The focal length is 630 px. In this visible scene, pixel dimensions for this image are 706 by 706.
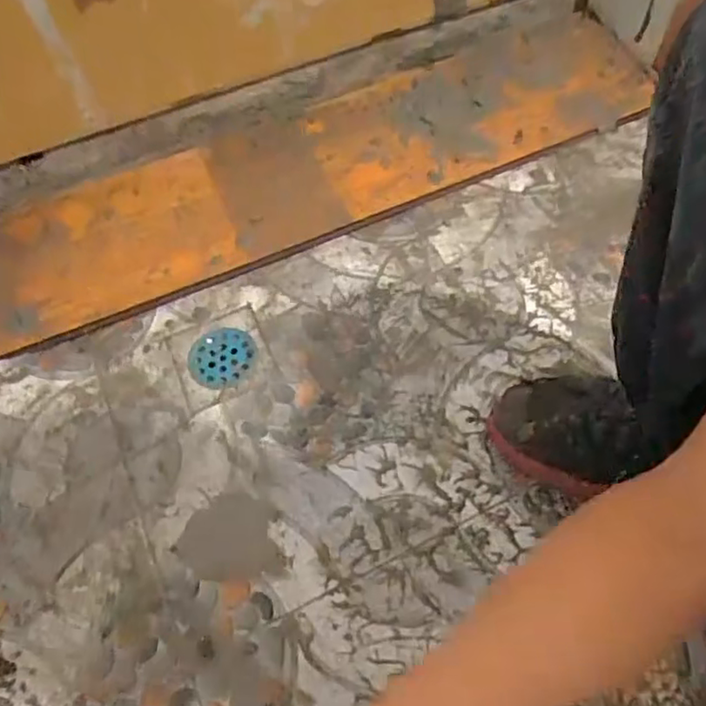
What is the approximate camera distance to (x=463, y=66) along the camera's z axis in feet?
2.728

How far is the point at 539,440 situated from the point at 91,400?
0.451m

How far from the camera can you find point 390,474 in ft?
1.977

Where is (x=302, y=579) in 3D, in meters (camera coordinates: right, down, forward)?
(-0.045, 0.200, 0.556)

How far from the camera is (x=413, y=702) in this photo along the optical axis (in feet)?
1.216

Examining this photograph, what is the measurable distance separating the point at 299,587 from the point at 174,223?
0.425 m

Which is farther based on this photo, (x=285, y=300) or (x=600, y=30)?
(x=600, y=30)

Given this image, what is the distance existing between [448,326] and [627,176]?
0.321 metres

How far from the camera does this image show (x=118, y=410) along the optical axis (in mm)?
644

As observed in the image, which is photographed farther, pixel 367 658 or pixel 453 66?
pixel 453 66

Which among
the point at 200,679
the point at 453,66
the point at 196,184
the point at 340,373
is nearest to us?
the point at 200,679

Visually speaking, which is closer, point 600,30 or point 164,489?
point 164,489

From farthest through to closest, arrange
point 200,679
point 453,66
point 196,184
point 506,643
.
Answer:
point 453,66
point 196,184
point 200,679
point 506,643

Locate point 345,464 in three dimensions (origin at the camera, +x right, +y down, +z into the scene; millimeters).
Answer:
(-8, 108, 612)

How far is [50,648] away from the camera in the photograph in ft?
1.728

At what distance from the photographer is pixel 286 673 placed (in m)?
0.521

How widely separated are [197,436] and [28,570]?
7.37 inches

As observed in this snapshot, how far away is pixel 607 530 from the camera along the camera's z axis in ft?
1.147

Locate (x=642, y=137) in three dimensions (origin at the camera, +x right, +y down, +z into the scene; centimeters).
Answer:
(37.2, -27.9, 81.4)

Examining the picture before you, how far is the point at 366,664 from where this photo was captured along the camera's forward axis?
52.2cm

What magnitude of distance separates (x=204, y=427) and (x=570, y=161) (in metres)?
0.552

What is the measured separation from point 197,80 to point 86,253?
0.827 feet

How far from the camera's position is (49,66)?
2.100ft
